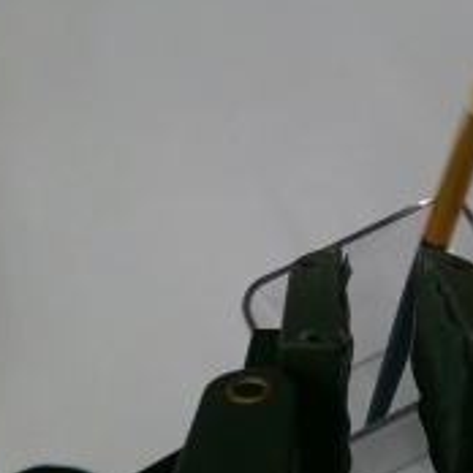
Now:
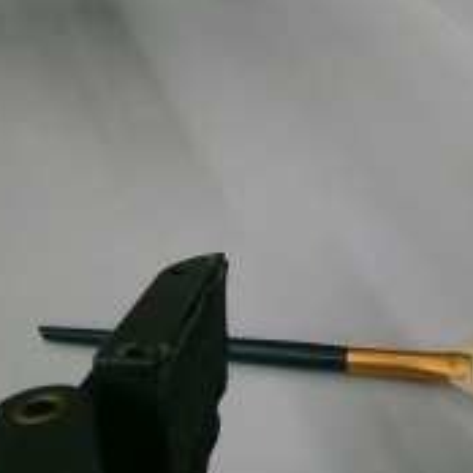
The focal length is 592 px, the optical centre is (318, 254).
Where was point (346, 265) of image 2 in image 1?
out of view
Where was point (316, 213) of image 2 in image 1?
out of view
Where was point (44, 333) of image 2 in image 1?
out of view
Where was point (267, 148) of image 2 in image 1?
out of view
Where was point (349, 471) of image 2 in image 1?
out of view
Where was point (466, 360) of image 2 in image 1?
out of view
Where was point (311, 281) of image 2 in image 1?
out of view
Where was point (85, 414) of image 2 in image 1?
on the gripper
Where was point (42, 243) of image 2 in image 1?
out of view
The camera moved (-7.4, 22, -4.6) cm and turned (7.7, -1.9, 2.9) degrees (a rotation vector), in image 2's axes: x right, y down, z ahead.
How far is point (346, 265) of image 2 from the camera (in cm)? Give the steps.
Match in image 1: out of view, so can't triangulate
Depth by eye ≈ 19.7 cm
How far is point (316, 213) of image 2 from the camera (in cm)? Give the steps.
Match in image 1: out of view, so can't triangulate
Depth by eye ≈ 21.1 cm
